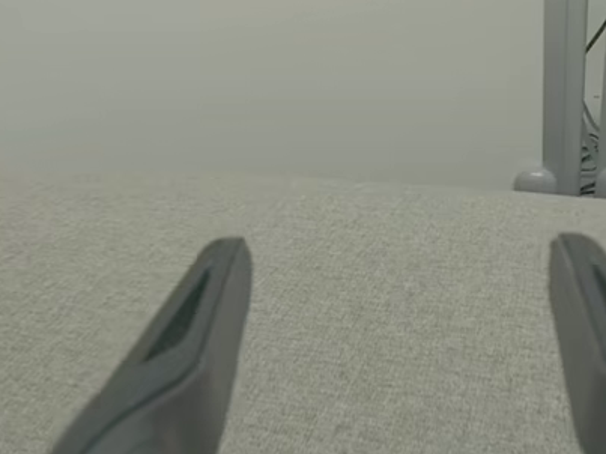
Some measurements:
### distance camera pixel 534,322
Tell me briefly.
Around 259 millimeters.

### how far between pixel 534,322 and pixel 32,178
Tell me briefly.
Looks like 326 millimeters.

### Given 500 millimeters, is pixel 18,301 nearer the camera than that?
yes

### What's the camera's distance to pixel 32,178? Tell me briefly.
Its depth is about 465 millimeters.

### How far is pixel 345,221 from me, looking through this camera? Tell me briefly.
I'd say 350 millimeters.

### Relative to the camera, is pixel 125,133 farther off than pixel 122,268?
yes

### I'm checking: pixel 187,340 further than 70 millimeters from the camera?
yes

